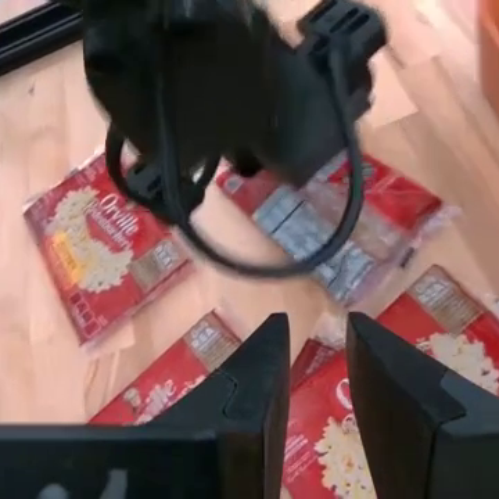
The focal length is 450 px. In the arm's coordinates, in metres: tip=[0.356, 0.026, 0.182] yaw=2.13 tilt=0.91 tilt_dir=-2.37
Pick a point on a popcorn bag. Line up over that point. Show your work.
Popcorn bag: at (114, 257)
Going straight down, the gripper lands at: (381, 434)
Error right in the picture: about -0.197 m
Error up in the picture: about 0.139 m
Picture right, in the arm's axes = (cos(yaw), sin(yaw)) = (cos(2.13), sin(2.13)) = (-0.531, 0.848)
Picture up, in the arm's axes = (-sin(yaw), cos(yaw)) = (-0.848, -0.531)
Move = error right * picture right + error up * picture up = -0.197 * (-0.531, 0.848) + 0.139 * (-0.848, -0.531) = (-0.013, -0.241) m
Target = tip + move = (0.356, 0.026) + (-0.013, -0.241) = (0.343, -0.215) m
Length of the move = sqrt((-0.013)^2 + (-0.241)^2) = 0.241 m
Lined up before the move (within 0.02 m)? 0.241 >= 0.02, so no
